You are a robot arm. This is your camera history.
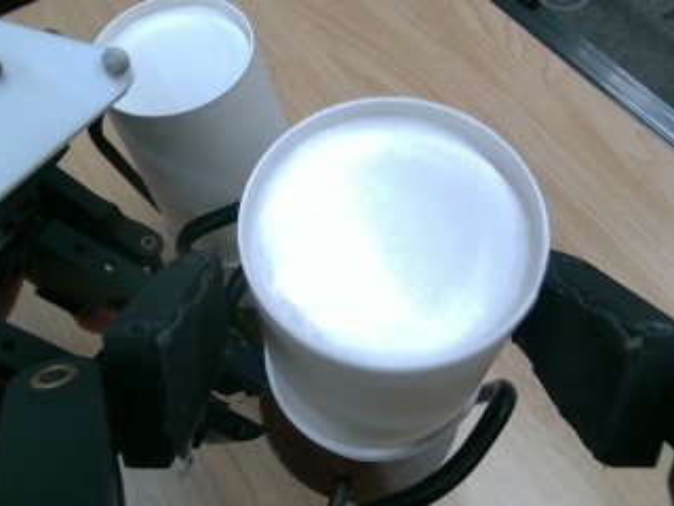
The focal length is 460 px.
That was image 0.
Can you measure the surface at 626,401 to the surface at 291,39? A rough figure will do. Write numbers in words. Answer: Thirty-seven centimetres
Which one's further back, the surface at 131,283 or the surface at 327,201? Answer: The surface at 131,283
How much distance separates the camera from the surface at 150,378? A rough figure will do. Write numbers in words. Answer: Six centimetres
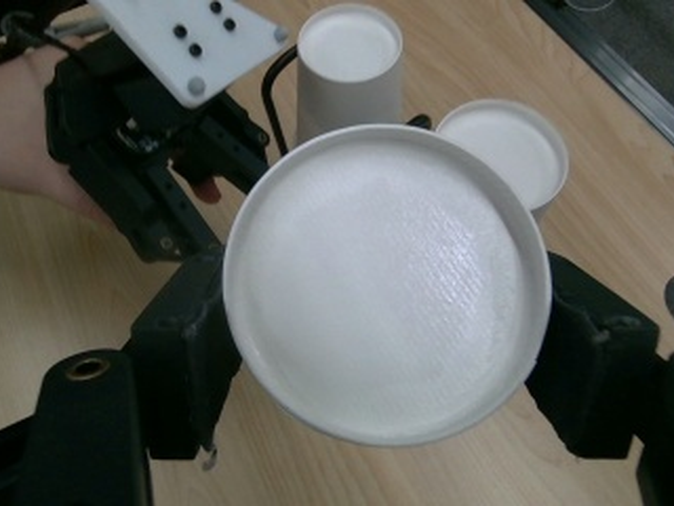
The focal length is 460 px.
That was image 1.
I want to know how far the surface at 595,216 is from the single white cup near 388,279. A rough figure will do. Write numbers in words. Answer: Thirty-six centimetres
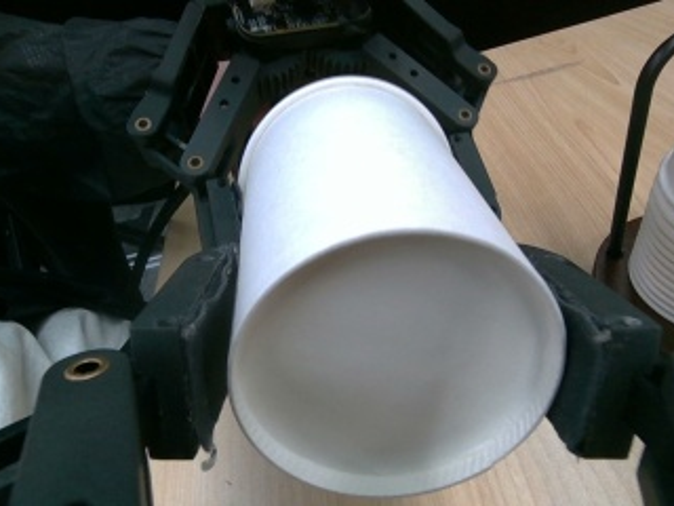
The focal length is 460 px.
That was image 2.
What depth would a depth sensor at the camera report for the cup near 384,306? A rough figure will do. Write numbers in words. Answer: Seven centimetres
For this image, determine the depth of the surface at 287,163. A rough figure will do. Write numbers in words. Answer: Nine centimetres
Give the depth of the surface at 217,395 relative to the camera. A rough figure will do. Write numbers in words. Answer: Eight centimetres
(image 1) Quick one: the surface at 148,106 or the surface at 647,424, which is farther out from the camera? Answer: The surface at 148,106
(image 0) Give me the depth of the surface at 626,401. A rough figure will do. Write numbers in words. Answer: Seven centimetres
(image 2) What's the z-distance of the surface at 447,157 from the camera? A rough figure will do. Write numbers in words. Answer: Nine centimetres
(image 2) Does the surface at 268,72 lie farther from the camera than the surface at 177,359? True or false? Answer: True
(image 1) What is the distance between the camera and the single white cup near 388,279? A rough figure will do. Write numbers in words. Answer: Eight centimetres
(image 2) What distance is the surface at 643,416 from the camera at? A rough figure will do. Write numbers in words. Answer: Seven centimetres
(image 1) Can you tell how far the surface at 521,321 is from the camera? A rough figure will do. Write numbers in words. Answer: Eight centimetres
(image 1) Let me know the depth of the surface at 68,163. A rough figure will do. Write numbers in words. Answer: Nineteen centimetres
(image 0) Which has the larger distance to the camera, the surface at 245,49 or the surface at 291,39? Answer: The surface at 291,39
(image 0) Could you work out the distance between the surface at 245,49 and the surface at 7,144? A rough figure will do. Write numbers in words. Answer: Nine centimetres
